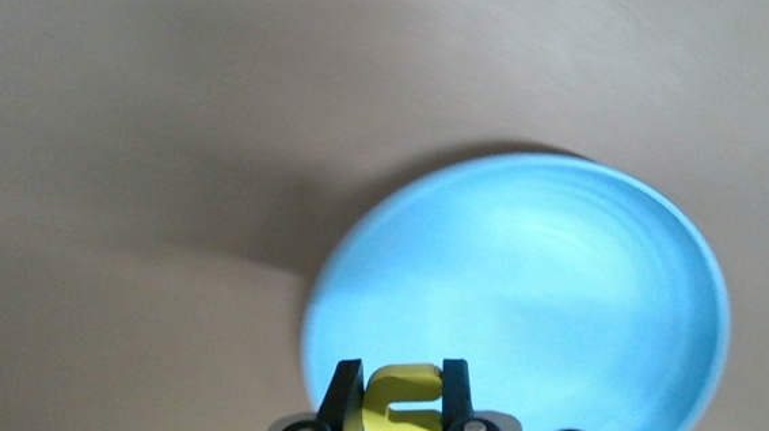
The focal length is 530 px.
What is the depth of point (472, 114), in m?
0.230
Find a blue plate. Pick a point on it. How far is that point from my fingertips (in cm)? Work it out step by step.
Where the fingertips would meet: at (402, 385), depth: about 16.4 cm
Blue plate: at (547, 270), depth: about 25.3 cm
Ahead = object depth - fingertip depth = 25.3 - 16.4 = 8.9 cm
Right of the fingertips: about 6.4 cm
Down from the fingertips: about -2.3 cm
Total distance = sqrt(ahead^2 + right^2 + down^2) = sqrt(8.9^2 + 6.4^2 + (-2.3)^2) = 11.2 cm
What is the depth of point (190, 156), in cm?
22.9
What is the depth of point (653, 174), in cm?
24.3
